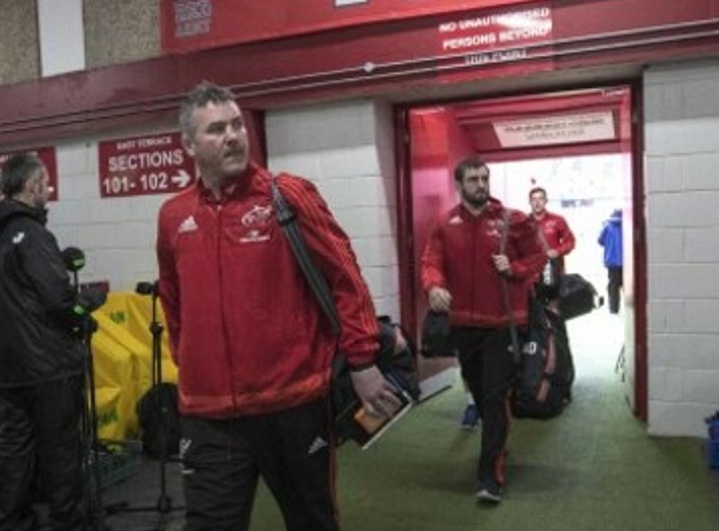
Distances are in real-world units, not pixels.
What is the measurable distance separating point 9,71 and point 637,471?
18.5ft

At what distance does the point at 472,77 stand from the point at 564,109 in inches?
117

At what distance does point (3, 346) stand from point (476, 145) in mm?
5479

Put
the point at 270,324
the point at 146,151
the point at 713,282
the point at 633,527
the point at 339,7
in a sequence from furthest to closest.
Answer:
the point at 146,151, the point at 339,7, the point at 713,282, the point at 633,527, the point at 270,324

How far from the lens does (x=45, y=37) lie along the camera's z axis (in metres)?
5.82

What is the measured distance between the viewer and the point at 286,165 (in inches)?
201

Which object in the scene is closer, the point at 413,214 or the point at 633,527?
the point at 633,527

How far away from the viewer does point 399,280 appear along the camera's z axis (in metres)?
5.10

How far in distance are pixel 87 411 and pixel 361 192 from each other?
7.78 ft

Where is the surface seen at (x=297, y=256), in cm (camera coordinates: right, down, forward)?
(-17, -2, 193)

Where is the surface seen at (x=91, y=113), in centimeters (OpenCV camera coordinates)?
(-204, -116, 557)

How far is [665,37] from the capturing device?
3836 mm

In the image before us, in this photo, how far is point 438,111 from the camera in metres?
5.85

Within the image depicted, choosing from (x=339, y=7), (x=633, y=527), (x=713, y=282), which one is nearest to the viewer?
(x=633, y=527)

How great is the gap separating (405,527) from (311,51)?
10.4 ft

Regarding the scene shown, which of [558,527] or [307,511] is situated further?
[558,527]

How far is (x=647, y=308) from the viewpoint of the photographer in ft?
13.3

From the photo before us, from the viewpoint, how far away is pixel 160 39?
5.35m

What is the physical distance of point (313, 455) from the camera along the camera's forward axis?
203 centimetres

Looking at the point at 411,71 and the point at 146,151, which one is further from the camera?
the point at 146,151

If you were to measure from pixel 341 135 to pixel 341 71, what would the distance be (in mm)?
438

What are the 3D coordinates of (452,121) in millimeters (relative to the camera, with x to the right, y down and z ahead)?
(854, -1303, 6307)

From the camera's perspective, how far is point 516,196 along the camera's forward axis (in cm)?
1059
